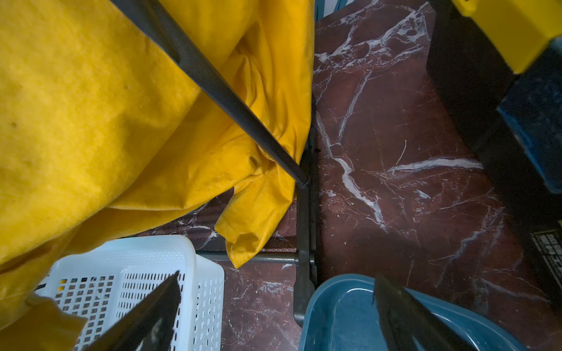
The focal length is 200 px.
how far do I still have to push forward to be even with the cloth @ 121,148 1.3 inches
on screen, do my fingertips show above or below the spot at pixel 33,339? above
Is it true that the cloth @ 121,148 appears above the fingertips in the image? yes
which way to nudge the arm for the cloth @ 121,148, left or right left
